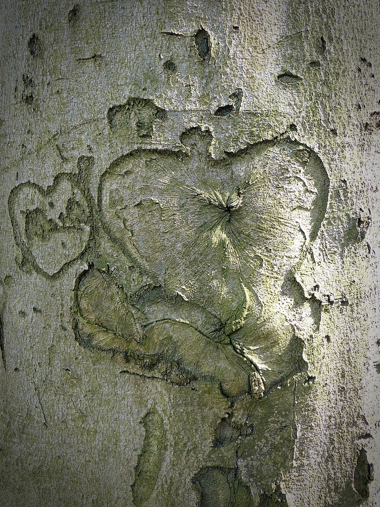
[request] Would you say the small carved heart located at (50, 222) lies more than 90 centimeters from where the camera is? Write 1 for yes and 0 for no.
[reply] 0
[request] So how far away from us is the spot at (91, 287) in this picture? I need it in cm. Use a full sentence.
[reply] Looking through the camera, the spot at (91, 287) is about 49.2 centimeters away.
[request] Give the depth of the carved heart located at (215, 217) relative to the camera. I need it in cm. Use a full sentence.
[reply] The photo places the carved heart located at (215, 217) at a depth of 47.6 centimeters.
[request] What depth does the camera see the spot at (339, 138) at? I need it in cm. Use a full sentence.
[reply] Measured from the camera, the spot at (339, 138) is 49.5 centimeters away.
